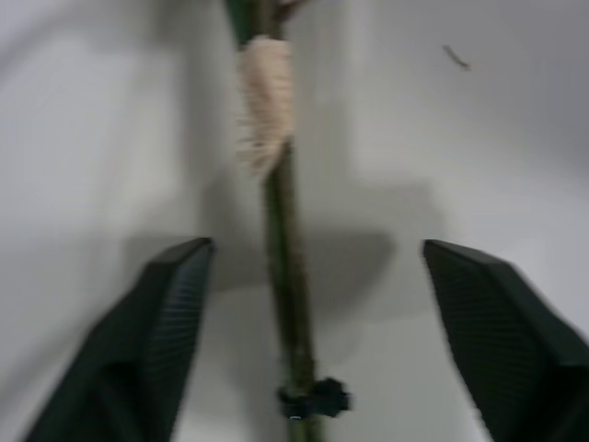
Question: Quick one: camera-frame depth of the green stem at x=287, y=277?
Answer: 9.8cm

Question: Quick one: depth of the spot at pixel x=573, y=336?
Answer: 6.3cm

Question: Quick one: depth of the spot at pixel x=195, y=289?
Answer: 8.5cm

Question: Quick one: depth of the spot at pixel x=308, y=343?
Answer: 10.2cm

